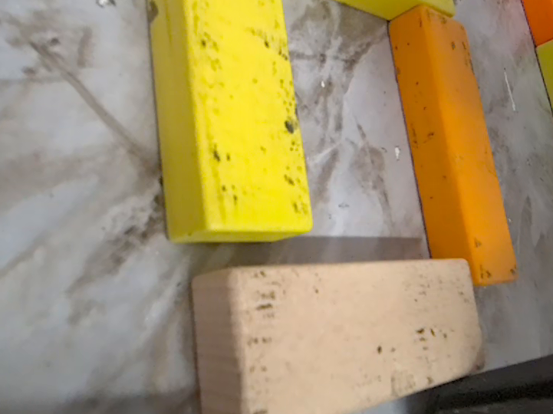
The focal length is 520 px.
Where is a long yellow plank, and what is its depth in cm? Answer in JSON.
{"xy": [233, 162], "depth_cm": 10.0}
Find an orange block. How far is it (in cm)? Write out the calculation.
Location: (463, 211)
Edges: (418, 6), (479, 285)
Size in the image = √((479 - 418)² + (285 - 6)²) = 286 px
Real size ≈ 8.6 cm
Depth = focal length × real size / size in the image = 520 × 8.6 / 286 = 15.6 cm
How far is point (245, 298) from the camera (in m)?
0.095
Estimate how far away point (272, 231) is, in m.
0.104
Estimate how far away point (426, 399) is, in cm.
14.6
